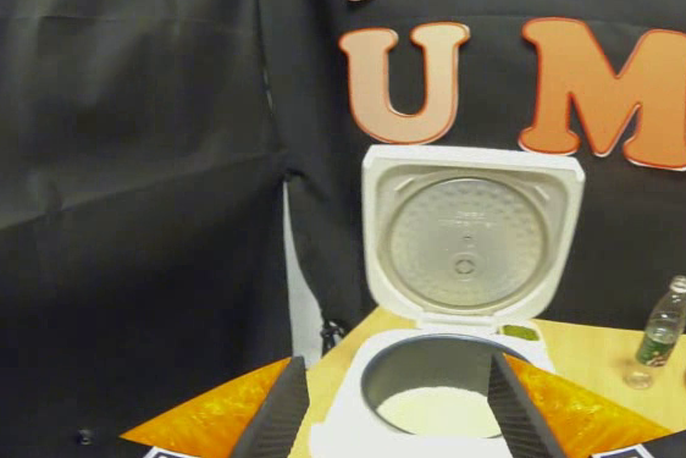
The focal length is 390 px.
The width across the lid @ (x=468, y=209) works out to 242 mm.
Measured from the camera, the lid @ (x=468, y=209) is 428 mm away.
